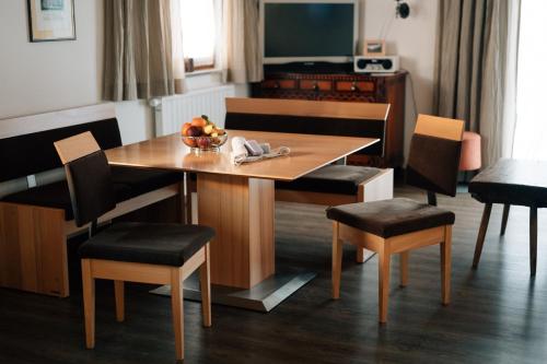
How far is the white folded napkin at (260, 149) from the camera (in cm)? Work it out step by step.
Opposite edges: (231, 150), (290, 150)
True size ≈ 27.7 cm
Size in pixels = 290 - 231 = 59 px
Focal length ≈ 780 px
Depth = focal length × true size / size in pixels = 780 × 27.7 / 59 = 366.2 cm
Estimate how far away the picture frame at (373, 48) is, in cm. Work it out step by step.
Opposite edges: (363, 47), (385, 47)
True size ≈ 17.7 cm
Size in pixels = 385 - 363 = 22 px
Depth = focal length × true size / size in pixels = 780 × 17.7 / 22 = 627.5 cm
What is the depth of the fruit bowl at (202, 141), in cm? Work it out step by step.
Opposite edges: (183, 143), (227, 138)
True size ≈ 22.0 cm
Size in pixels = √((227 - 183)² + (143 - 138)²) = 44 px
Depth = focal length × true size / size in pixels = 780 × 22.0 / 44 = 390.0 cm
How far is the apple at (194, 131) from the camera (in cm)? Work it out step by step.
Opposite edges: (187, 131), (202, 131)
True size ≈ 7.5 cm
Size in pixels = 202 - 187 = 15 px
Depth = focal length × true size / size in pixels = 780 × 7.5 / 15 = 390.0 cm
